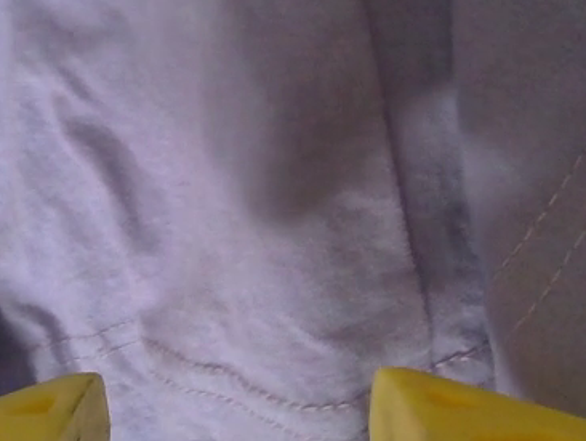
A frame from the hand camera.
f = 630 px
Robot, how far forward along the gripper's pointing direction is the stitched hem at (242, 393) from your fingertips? 2.0 in.
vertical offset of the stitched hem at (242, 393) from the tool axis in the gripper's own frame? 2.0 in down.
